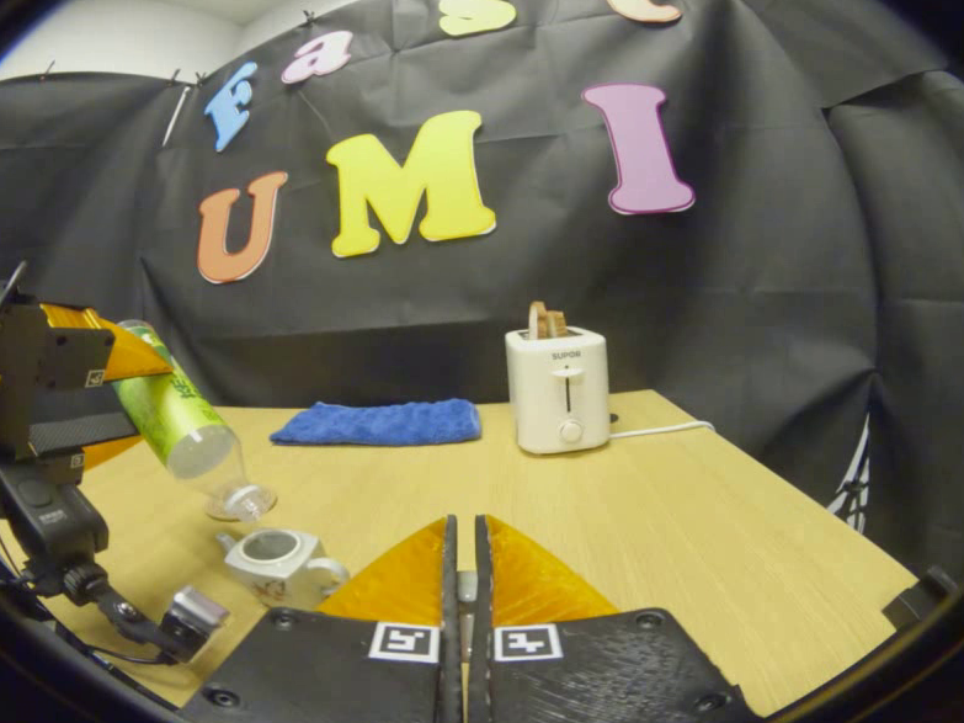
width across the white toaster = 12.6 centimeters
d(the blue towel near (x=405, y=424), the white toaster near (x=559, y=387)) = 28.5 centimeters
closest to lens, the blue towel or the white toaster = The white toaster
